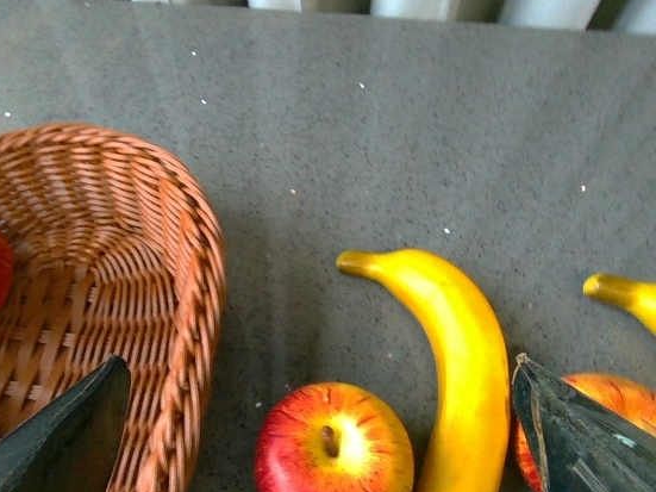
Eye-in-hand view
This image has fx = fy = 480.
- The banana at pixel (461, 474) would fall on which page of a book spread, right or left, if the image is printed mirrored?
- left
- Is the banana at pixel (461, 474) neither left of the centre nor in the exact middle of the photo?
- yes
